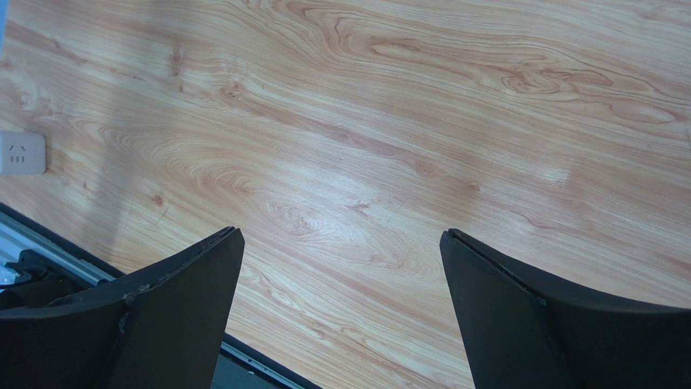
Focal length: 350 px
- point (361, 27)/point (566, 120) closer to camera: point (566, 120)
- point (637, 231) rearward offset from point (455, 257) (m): 0.15
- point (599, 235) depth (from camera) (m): 0.29
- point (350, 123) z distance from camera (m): 0.35
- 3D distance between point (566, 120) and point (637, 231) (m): 0.11
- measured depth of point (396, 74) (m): 0.33
